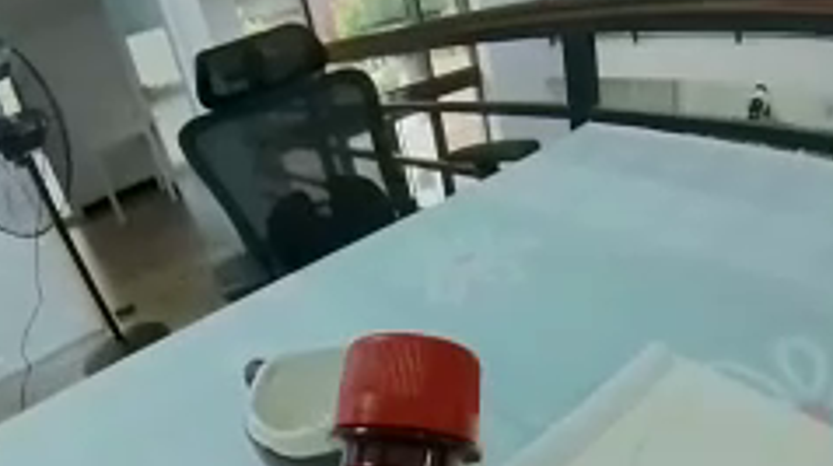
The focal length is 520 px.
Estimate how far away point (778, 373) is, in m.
0.33
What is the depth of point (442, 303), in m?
0.51
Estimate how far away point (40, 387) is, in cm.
221.7
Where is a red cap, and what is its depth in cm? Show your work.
Pixel: (404, 383)
Endpoints: (344, 375), (476, 393)
Span in the image = √((476 − 344)² + (393 − 375)²) = 133 px
True span ≈ 2.5 cm
Depth = focal length × true span / span in the image = 520 × 2.5 / 133 = 9.8 cm
